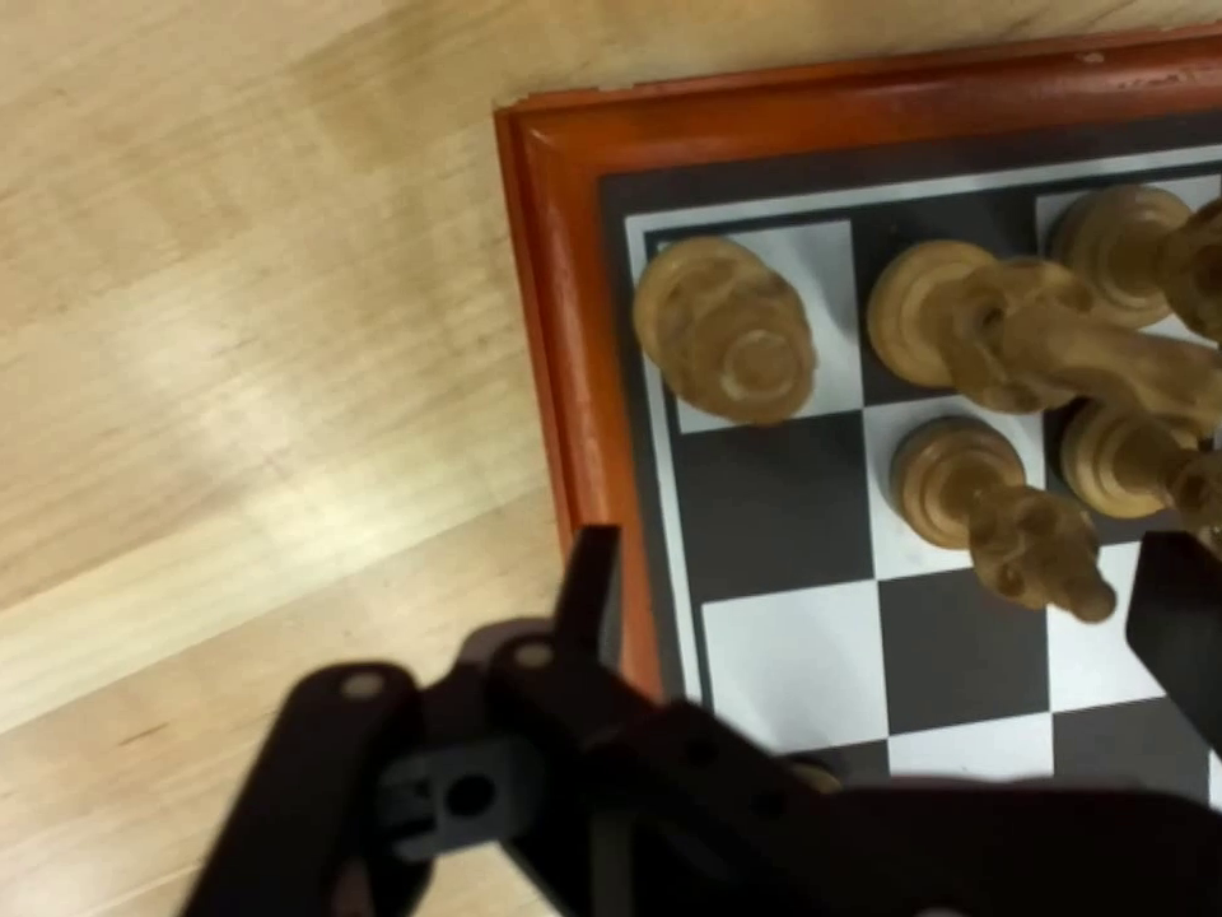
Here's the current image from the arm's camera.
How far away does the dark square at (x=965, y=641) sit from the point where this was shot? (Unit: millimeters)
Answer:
I'd say 220 mm.
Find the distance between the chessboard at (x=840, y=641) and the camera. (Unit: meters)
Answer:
Estimated at 0.218 m.
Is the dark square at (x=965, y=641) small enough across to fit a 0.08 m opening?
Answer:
yes
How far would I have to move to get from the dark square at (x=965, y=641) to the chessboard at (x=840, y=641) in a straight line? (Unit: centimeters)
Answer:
roughly 3.0 cm
